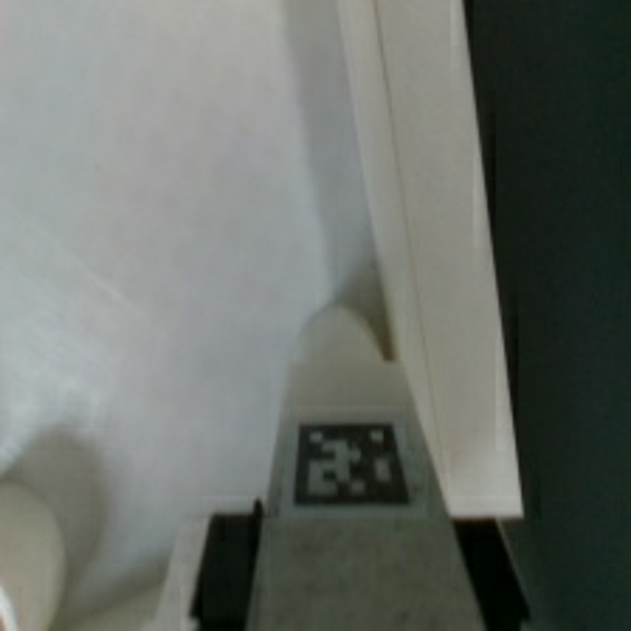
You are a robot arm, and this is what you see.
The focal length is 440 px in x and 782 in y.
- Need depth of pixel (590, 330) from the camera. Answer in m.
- about 0.149 m
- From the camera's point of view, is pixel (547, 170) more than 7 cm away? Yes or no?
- yes
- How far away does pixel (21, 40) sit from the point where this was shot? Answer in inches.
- about 5.1 in
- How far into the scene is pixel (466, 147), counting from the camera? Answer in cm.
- about 11.1 cm
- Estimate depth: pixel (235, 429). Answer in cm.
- about 14.5 cm
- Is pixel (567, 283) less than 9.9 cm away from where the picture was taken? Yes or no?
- no
